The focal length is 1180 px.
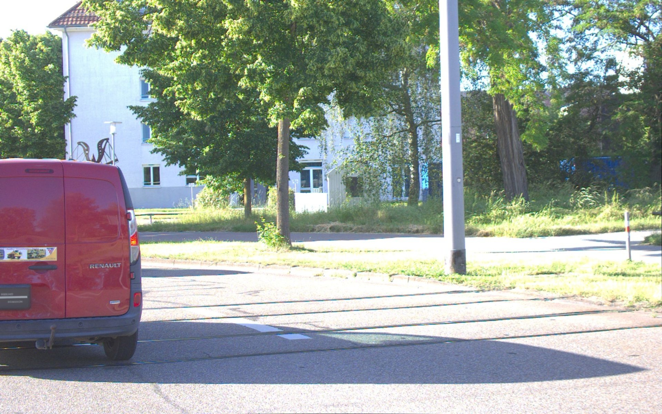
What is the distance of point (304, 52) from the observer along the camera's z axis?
23.7 metres

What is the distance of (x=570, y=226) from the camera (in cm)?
2924

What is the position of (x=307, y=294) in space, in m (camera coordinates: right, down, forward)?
(-0.31, 1.28, 16.64)

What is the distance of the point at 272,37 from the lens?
2255 centimetres

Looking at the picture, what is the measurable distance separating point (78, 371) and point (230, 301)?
610 centimetres

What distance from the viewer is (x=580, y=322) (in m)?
12.9

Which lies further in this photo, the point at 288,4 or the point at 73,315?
the point at 288,4

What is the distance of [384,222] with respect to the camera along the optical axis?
1298 inches

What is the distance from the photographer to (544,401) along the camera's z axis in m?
8.25

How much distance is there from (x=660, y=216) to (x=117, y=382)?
991 inches

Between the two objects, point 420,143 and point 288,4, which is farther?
point 420,143

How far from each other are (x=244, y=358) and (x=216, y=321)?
269 cm

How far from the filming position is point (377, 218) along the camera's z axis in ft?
111

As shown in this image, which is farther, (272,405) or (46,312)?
(46,312)

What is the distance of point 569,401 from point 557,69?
97.5ft

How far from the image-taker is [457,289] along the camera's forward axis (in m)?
17.0

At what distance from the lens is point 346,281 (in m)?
18.8

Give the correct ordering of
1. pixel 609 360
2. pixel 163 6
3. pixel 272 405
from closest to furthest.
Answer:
pixel 272 405
pixel 609 360
pixel 163 6

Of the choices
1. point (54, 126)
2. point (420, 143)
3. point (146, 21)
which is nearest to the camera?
point (146, 21)

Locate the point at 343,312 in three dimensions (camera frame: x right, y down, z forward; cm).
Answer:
(18, 131, 1424)

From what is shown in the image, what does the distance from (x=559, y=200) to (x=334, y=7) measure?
1474cm

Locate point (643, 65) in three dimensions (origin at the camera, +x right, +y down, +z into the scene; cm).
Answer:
(1092, -472, 4099)

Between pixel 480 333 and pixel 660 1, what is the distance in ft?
90.2
